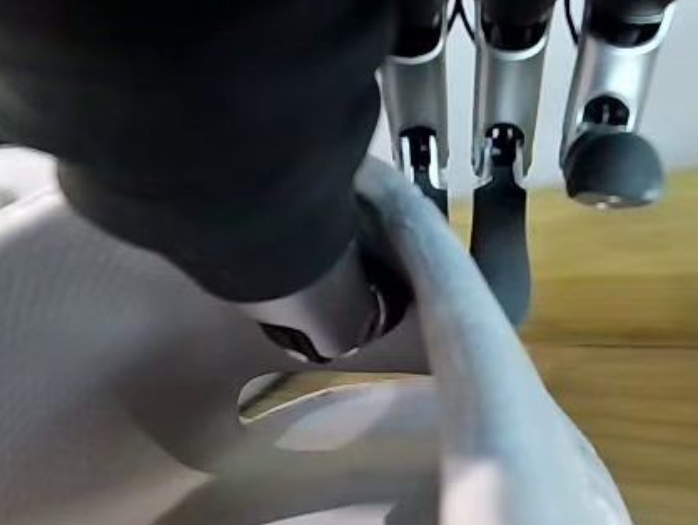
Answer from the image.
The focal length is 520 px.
How far does the surface at (421, 69) sit from the surface at (261, 101)?
=> About 10.4 centimetres
i need the depth for the surface at (261, 101)
=> About 5.1 centimetres
Which one is more distant from the lens: the surface at (538, 392) or the surface at (632, 300)?
=> The surface at (632, 300)
Assess if the surface at (493, 410) is at a larger distance from the camera than the surface at (421, 69). True or false?
=> False
is the surface at (391, 500) more distant from the lens than the surface at (319, 223)
True or false?
=> True
